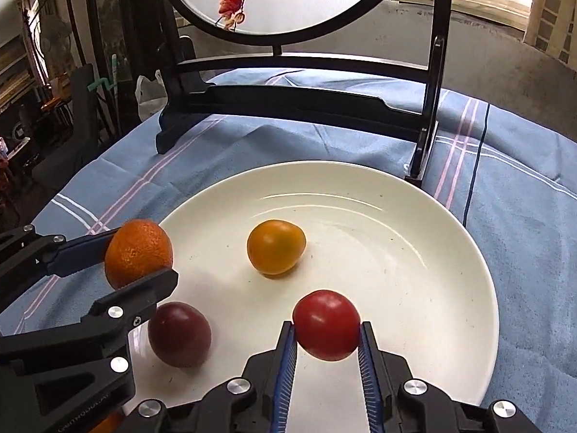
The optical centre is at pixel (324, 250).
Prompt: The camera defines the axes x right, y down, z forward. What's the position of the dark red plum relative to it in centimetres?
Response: (-8.4, 4.5, 15.1)

